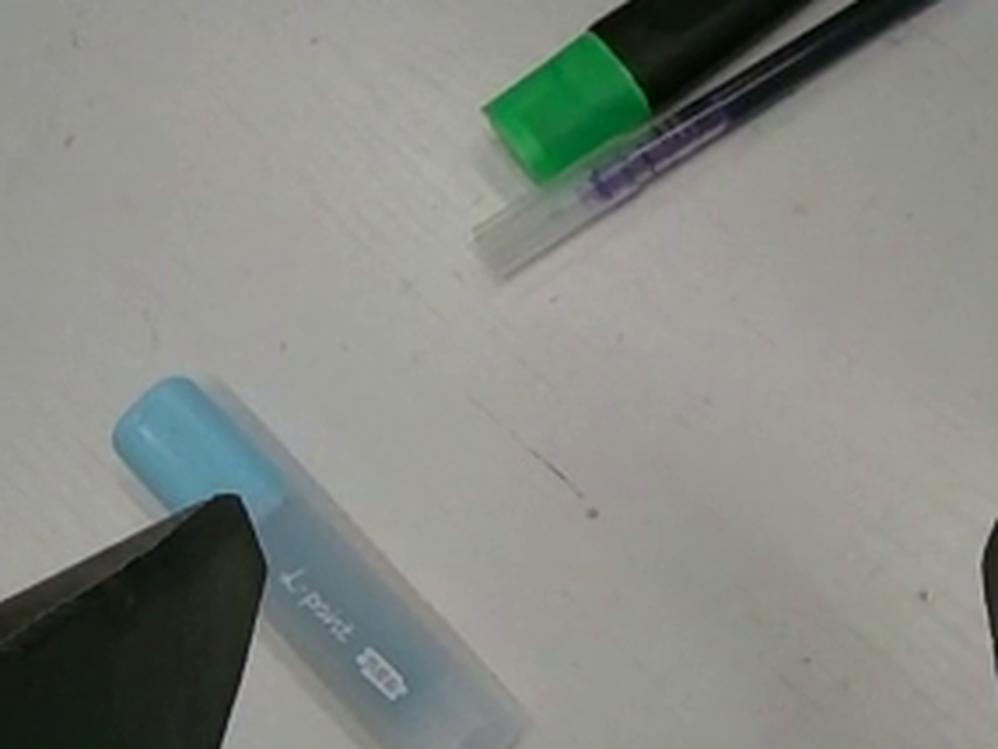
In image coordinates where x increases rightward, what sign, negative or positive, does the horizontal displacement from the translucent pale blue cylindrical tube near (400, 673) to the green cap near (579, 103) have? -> positive
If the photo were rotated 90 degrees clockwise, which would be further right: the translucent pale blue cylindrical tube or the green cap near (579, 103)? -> the green cap
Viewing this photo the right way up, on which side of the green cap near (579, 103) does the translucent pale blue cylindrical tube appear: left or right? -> left
